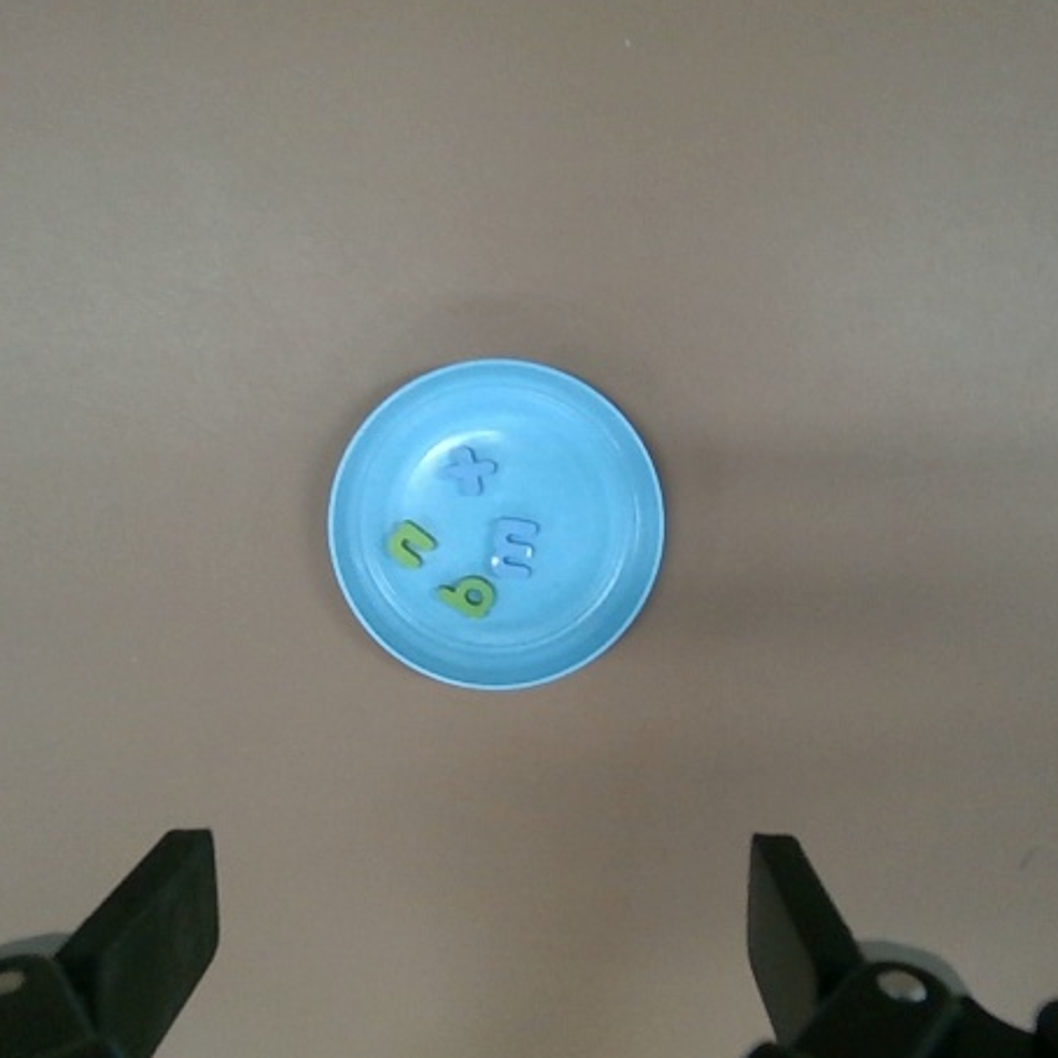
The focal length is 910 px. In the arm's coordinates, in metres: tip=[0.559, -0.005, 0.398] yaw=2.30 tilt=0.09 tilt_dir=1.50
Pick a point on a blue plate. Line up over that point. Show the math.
Blue plate: pixel (497, 520)
Spot straight below the gripper: (482, 546)
Offset right in the image ~ 0.010 m
Offset up in the image ~ 0.016 m
Image right, in the arm's axes = (cos(yaw), sin(yaw)) = (cos(2.30), sin(2.30)) = (-0.666, 0.746)
Image up, in the arm's axes = (-sin(yaw), cos(yaw)) = (-0.746, -0.666)
Move = offset right * image right + offset up * image up = 0.010 * (-0.666, 0.746) + 0.016 * (-0.746, -0.666) = (-0.019, -0.003) m
Goal = tip + move = (0.559, -0.005) + (-0.019, -0.003) = (0.540, -0.008) m
Distance to move = sqrt((-0.019)**2 + (-0.003)**2) = 0.019 m
Lined up to begin with (within 0.02 m)? 0.019 < 0.02, so yes
